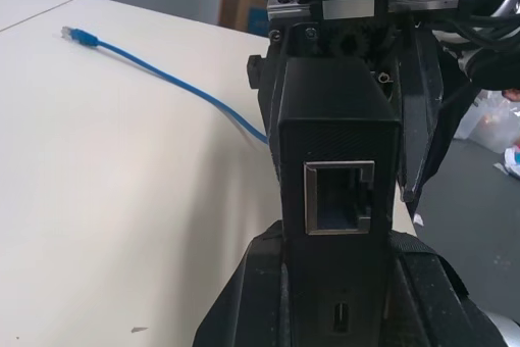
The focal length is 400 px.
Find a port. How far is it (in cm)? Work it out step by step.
Location: (339, 188)
Edges: (305, 197), (371, 197)
Size in pixels = 371 - 305 = 66 px
Physical size ≈ 1.3 cm
Depth = focal length * physical size / size in pixels = 400 * 1.3 / 66 = 7.9 cm
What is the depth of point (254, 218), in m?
0.266
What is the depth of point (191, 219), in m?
0.250
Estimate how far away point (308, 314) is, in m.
0.086
